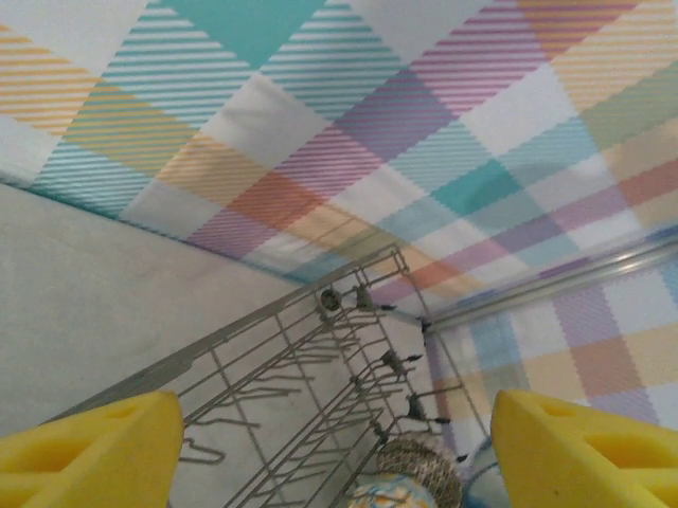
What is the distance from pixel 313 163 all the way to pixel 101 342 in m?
0.279

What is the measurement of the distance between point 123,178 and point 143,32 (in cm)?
17.5

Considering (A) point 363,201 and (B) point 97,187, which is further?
(A) point 363,201

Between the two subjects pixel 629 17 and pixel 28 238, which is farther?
pixel 28 238

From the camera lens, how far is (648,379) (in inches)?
26.31

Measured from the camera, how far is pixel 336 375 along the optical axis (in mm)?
639

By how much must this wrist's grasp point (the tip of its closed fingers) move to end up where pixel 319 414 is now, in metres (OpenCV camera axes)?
(-0.019, 0.183, 0.476)

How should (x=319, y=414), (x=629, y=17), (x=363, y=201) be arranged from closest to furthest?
(x=629, y=17) → (x=363, y=201) → (x=319, y=414)

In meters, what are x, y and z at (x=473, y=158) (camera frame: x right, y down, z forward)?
(0.155, -0.108, 0.460)

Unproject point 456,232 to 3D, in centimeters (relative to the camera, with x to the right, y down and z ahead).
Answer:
(17.9, -3.4, 60.6)

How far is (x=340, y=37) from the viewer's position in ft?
1.036

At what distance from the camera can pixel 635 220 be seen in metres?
0.626

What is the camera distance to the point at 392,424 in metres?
0.631

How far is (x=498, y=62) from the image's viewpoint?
1.150ft

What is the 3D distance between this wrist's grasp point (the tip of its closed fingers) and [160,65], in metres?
0.322

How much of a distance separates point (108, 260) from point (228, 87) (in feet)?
0.767

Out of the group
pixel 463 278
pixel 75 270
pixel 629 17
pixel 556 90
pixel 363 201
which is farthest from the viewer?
pixel 463 278

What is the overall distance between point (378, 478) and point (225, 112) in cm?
44.9

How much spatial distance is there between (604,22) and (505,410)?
369 millimetres

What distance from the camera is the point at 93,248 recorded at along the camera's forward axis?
1.436 ft

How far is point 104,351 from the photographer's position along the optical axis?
1.330 feet

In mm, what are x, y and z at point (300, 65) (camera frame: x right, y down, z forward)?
(-26, -154, 334)

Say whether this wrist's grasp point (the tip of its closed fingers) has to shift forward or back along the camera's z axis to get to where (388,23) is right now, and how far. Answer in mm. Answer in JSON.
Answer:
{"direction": "forward", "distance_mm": 217}

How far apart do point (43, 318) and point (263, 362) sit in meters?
0.254

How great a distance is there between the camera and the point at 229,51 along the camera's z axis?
31.6 cm

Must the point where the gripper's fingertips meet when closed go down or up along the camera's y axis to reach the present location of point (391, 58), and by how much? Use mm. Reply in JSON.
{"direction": "up", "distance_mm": 196}

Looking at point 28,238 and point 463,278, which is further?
point 463,278
